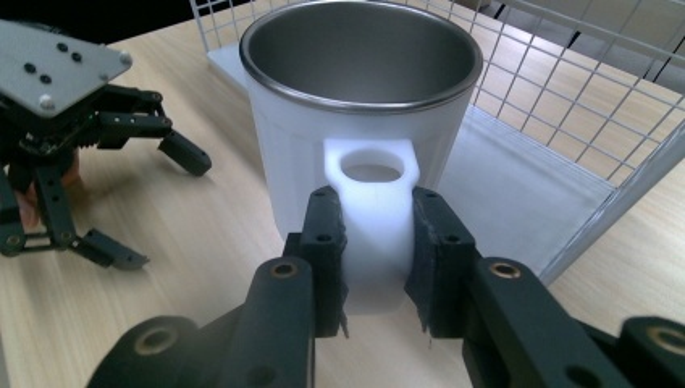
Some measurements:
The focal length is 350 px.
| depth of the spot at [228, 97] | 377 millimetres |
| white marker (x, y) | Not in this picture |
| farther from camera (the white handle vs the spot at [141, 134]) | The spot at [141, 134] |
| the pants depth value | Not in this picture |
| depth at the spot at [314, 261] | 74 millimetres |
